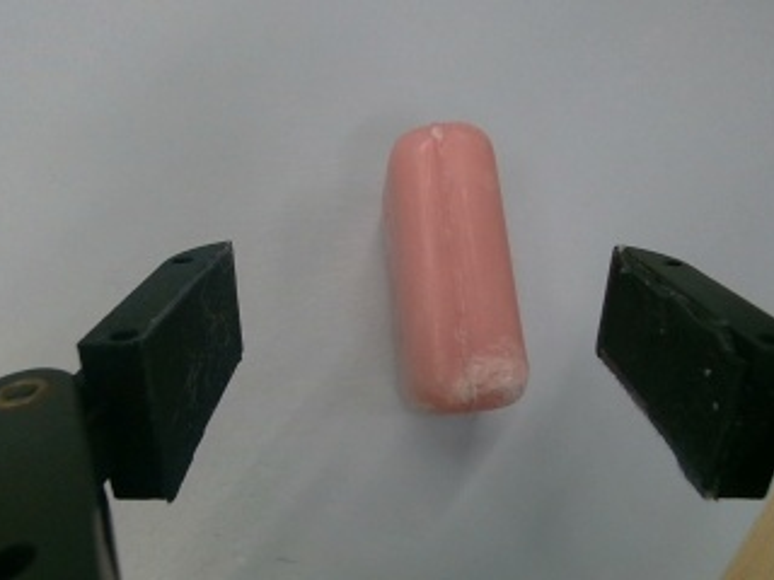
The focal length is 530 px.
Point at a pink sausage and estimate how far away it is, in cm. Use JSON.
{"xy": [451, 269], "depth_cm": 13.4}
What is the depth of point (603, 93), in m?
0.21
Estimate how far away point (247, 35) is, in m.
0.21
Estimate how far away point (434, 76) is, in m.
0.20
